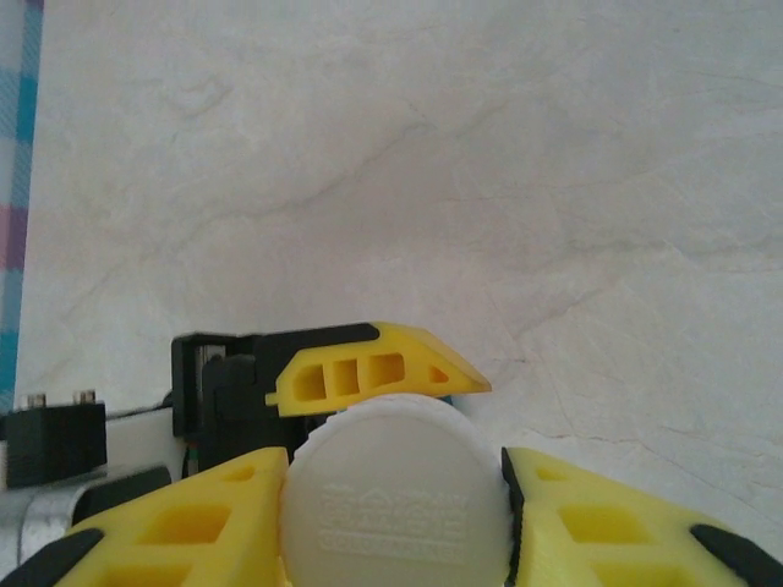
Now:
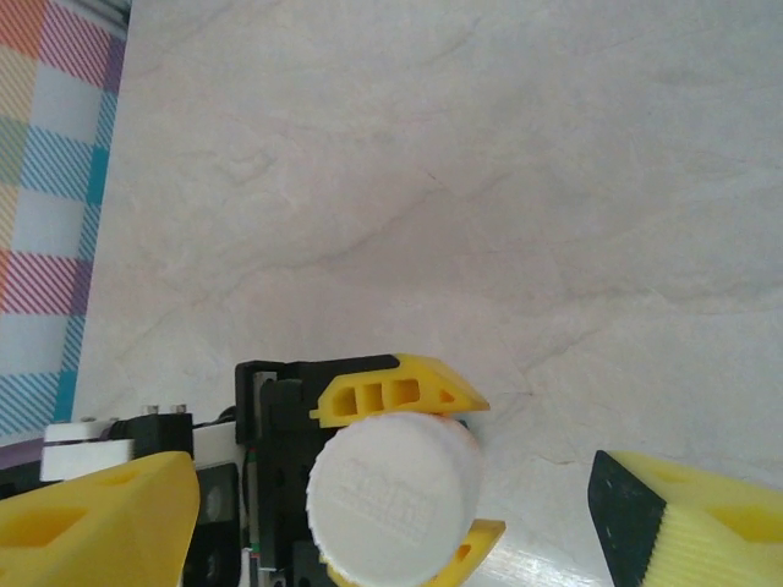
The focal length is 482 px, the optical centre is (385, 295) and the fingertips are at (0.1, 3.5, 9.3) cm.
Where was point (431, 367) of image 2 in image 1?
[418, 339]
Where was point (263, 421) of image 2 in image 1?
[206, 409]
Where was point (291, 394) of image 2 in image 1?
[242, 374]
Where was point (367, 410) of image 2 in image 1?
[339, 393]
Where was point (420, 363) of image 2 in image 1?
[404, 335]
